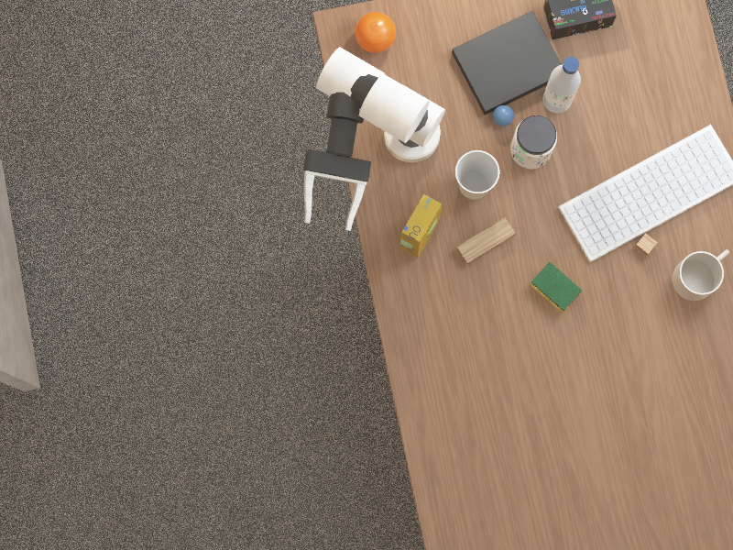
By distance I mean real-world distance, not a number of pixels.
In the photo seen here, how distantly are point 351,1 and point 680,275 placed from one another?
1543mm

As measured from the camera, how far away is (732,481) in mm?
2956

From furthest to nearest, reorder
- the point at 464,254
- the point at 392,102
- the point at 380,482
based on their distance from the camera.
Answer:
1. the point at 380,482
2. the point at 464,254
3. the point at 392,102

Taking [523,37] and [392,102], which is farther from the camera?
[523,37]

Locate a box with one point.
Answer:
[507,62]

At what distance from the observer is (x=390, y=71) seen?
3107mm

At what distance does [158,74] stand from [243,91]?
0.235 meters

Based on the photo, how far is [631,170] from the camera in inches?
120.16

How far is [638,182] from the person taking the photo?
9.988ft

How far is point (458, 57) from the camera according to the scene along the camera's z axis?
3082 mm

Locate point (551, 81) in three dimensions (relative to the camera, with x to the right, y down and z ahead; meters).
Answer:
(0.362, -0.380, 2.955)

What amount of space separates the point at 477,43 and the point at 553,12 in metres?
0.166

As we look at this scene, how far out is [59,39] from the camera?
4.116m

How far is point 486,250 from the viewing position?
301.8 cm

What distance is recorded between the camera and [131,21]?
13.529 feet

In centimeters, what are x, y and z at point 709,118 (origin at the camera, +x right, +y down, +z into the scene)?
(70.2, -32.0, 308.4)

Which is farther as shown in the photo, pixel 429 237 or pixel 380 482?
pixel 380 482

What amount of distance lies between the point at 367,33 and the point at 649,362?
2.849 feet
